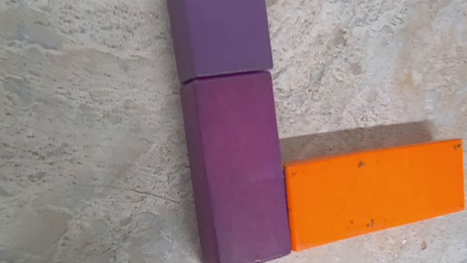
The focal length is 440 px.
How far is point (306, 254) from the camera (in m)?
0.167
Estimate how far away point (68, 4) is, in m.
0.129
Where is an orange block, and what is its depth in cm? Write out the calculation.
Pixel: (352, 194)
Edges: (370, 150), (381, 229)
Size in the image = √((381 - 370)² + (229 - 150)²) = 80 px
Actual size ≈ 2.8 cm
Depth = focal length · actual size / size in the image = 440 · 2.8 / 80 = 15.4 cm
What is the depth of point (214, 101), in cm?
13.5
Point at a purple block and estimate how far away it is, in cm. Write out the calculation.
Pixel: (230, 106)
Edges: (191, 178), (282, 167)
Size in the image = √((282 - 191)² + (178 - 167)²) = 92 px
Actual size ≈ 3.0 cm
Depth = focal length · actual size / size in the image = 440 · 3.0 / 92 = 14.3 cm
